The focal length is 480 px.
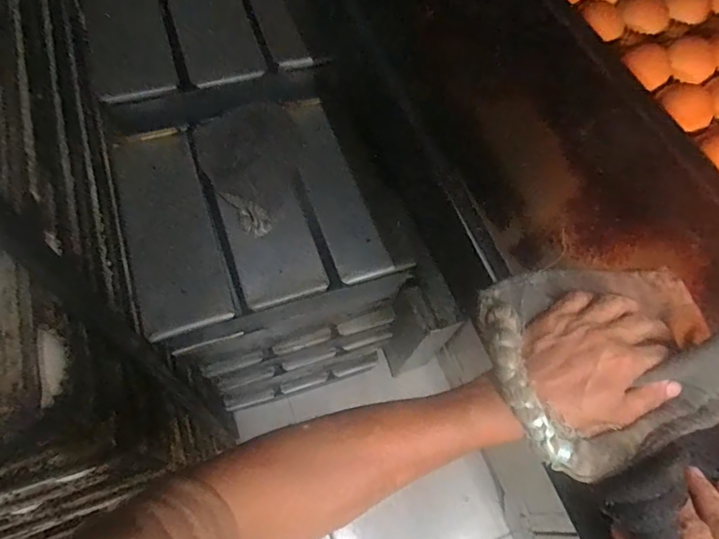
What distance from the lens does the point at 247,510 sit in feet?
0.918

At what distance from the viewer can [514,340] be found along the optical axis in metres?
0.373

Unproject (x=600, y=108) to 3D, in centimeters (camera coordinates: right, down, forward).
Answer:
(27.8, -18.6, 56.5)

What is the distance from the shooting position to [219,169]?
774 mm

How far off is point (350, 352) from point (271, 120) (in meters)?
0.550

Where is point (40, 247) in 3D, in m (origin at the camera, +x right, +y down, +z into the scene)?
(-0.294, -0.020, 0.432)

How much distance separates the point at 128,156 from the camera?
0.798 m

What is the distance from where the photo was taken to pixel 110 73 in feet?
3.027

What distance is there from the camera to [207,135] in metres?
0.805

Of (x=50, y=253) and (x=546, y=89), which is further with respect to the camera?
(x=546, y=89)

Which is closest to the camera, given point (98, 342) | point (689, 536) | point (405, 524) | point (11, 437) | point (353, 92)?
point (689, 536)

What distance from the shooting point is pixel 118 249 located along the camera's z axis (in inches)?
25.46

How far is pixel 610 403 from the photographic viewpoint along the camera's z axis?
358 millimetres

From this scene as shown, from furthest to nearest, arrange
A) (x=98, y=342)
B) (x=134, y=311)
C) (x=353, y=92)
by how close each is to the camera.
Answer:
(x=353, y=92), (x=134, y=311), (x=98, y=342)

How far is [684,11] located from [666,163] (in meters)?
0.579

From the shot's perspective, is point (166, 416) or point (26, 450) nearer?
point (26, 450)

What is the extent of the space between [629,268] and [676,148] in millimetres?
191

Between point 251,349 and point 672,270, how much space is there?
70.5 cm

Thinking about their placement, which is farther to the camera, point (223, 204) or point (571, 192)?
point (223, 204)

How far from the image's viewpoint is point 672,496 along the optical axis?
29.9 cm

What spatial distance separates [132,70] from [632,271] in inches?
37.68

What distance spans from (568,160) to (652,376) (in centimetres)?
24.6

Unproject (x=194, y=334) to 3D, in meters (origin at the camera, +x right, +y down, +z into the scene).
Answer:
(-0.249, 0.098, 0.714)
